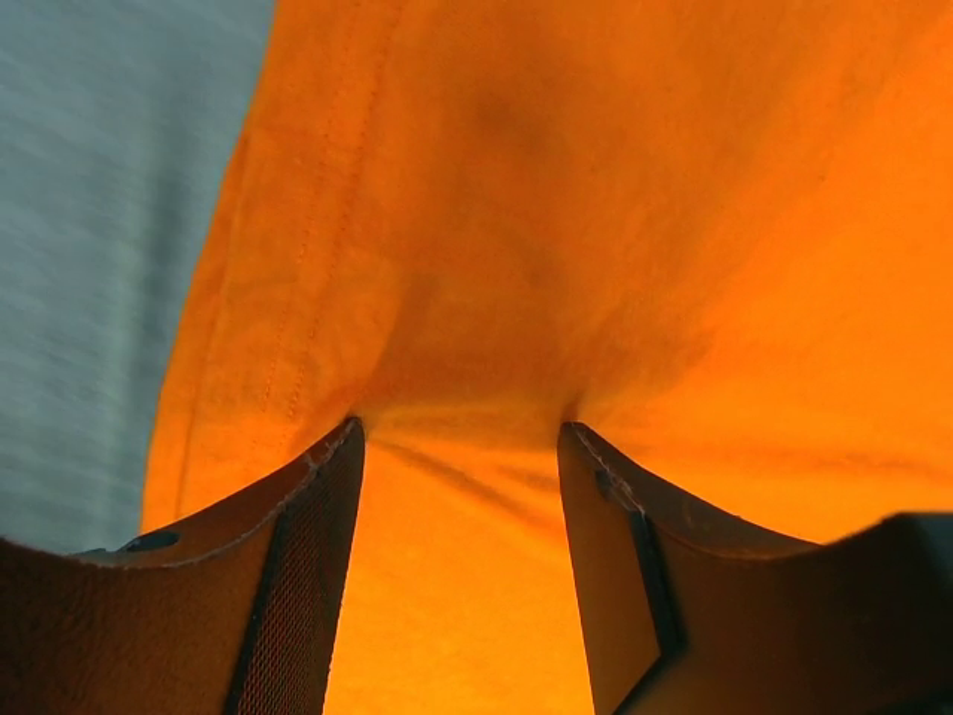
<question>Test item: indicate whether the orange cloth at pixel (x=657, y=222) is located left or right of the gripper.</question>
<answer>Right, no doubt.</answer>
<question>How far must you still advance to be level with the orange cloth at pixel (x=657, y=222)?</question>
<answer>It's 2.5 cm.</answer>
